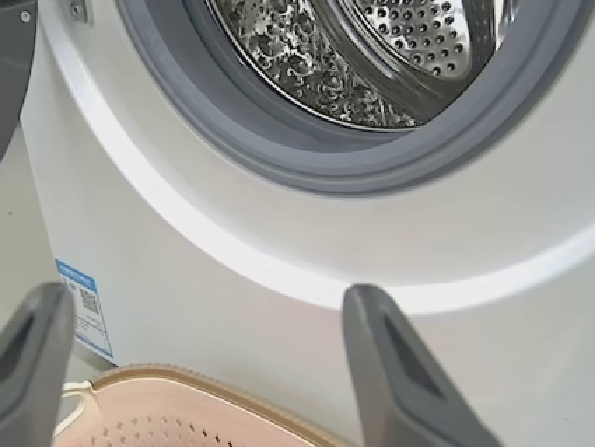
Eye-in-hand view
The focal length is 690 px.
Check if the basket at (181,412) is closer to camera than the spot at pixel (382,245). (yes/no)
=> no
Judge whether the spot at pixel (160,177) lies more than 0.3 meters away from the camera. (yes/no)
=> yes
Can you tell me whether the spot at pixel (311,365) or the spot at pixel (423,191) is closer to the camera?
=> the spot at pixel (423,191)
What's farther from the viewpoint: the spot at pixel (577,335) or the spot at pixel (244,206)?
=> the spot at pixel (244,206)
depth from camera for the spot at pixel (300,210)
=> 0.485 meters
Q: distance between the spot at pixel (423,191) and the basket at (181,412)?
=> 0.258 meters
